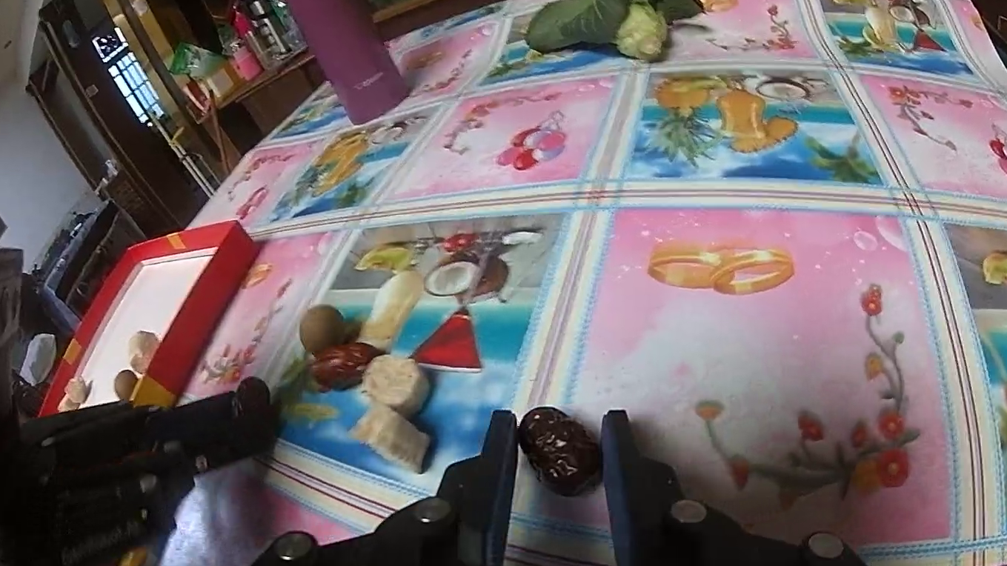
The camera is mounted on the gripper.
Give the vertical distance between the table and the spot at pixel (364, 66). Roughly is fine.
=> The spot at pixel (364, 66) is 5 centimeters above the table.
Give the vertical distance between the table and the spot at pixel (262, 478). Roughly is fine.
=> Relative to the table, the height of the spot at pixel (262, 478) is 0 centimeters.
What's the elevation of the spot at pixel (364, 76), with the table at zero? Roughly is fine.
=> Measured up from the table, the spot at pixel (364, 76) is at 4 centimeters.
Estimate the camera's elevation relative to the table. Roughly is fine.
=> The lens's height over the table is 12 centimeters.
